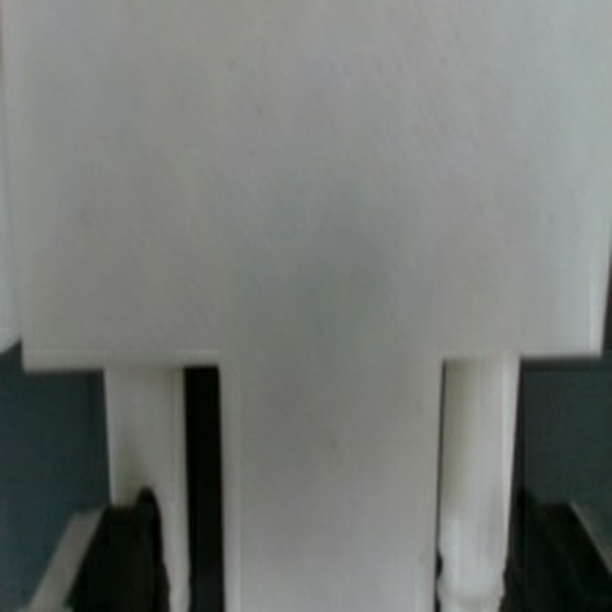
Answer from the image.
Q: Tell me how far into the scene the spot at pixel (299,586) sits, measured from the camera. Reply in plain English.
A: That's 8.0 cm.
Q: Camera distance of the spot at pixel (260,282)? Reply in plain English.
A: The camera is 7.3 cm from the spot at pixel (260,282).
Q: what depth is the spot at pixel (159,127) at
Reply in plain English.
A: Roughly 6.9 cm.
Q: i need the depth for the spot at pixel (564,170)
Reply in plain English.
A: Maybe 7.6 cm.
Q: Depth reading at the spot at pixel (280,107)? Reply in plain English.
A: Approximately 7.0 cm.
